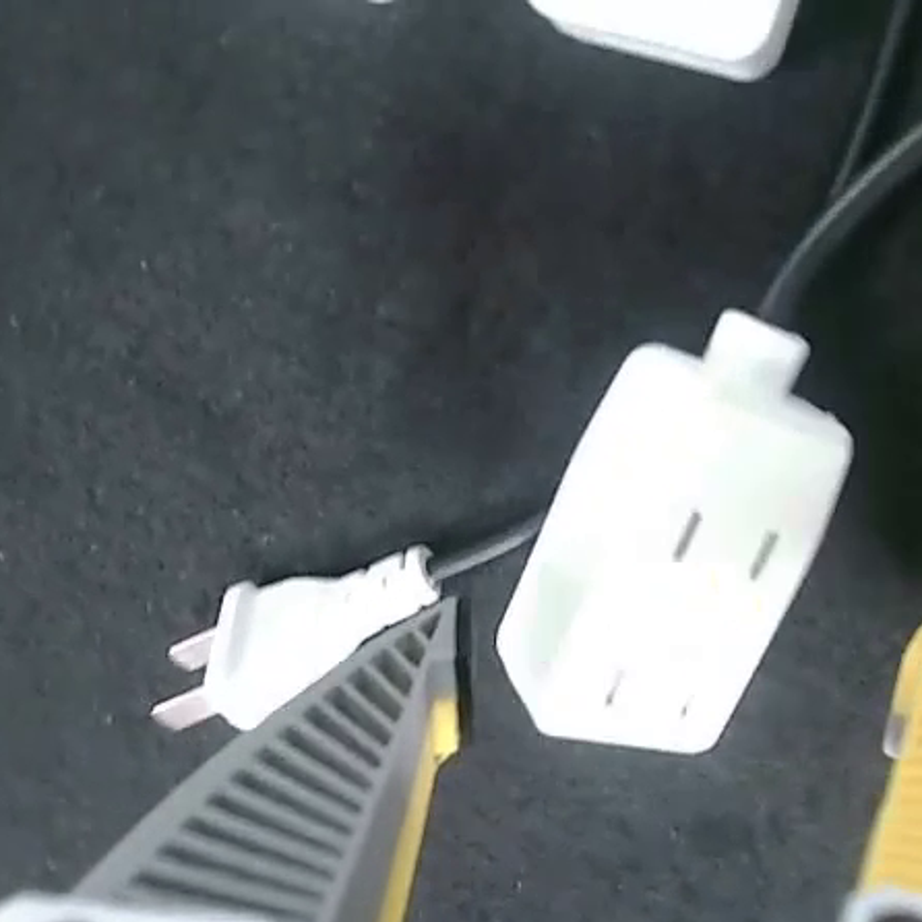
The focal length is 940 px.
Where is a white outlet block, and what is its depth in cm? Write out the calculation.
Pixel: (672, 546)
Edge pixels: (561, 483), (795, 593)
Size in pixels = √((795 − 561)² + (593 − 483)²) = 259 px
Actual size ≈ 3.2 cm
Depth = focal length × actual size / size in pixels = 940 × 3.2 / 259 = 11.6 cm
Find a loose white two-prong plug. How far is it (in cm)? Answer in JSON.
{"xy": [292, 631], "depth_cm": 14.8}
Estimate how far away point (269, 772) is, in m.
0.094
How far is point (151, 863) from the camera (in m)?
0.082
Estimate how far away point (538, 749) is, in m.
0.158
